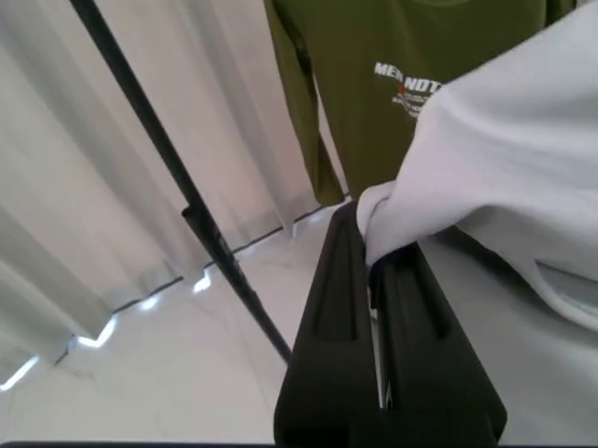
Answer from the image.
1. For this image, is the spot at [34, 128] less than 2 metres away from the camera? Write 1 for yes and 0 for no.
1
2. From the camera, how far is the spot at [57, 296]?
1.42 metres
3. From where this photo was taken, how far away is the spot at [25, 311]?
1.40 metres
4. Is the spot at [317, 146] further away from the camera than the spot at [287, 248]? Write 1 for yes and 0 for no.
0
